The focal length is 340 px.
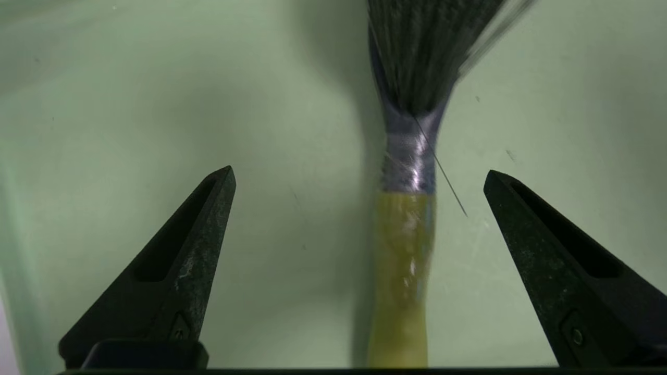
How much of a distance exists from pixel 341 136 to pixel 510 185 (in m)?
0.09

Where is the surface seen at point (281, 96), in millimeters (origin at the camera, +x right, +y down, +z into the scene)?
(-27, -50, 179)

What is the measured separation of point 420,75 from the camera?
0.13 metres

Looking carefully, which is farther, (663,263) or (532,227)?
(663,263)

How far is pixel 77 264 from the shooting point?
0.18 meters

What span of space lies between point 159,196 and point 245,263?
5.9 cm

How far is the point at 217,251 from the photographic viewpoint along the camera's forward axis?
104 mm

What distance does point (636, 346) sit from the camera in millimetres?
61

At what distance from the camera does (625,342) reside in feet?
0.21

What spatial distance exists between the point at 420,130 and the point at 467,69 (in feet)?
0.18

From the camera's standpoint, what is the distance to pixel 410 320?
0.15 meters

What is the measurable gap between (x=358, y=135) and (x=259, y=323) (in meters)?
0.11

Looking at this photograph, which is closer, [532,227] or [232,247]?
[532,227]

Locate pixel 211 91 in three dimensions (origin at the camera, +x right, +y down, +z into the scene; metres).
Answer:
(-0.065, -0.053, 0.181)

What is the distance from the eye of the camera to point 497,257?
169 millimetres

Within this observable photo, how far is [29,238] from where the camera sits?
0.18 meters

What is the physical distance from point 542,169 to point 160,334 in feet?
0.59

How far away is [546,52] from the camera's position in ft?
0.56

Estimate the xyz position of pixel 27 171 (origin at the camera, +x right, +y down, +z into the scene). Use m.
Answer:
(-0.169, -0.010, 0.184)

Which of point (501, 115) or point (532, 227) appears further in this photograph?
point (501, 115)

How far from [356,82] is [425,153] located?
0.06m
